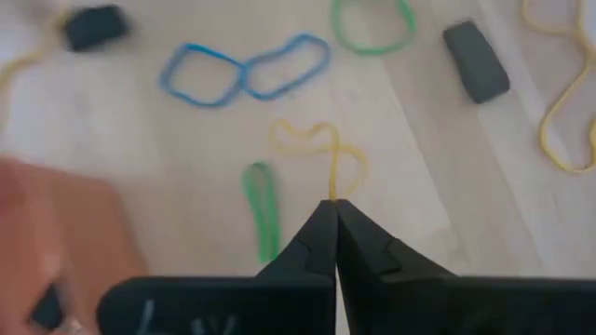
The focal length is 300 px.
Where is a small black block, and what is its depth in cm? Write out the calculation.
Pixel: (485, 78)
Edge pixels: (457, 24), (493, 97)
Size in pixels = sqrt((493 - 457)^2 + (97 - 24)^2) = 81 px
Physical size ≈ 5.9 cm
Depth = focal length * physical size / size in pixels = 300 * 5.9 / 81 = 21.9 cm
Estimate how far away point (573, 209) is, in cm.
21.5
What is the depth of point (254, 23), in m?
0.242
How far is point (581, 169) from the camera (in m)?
0.216
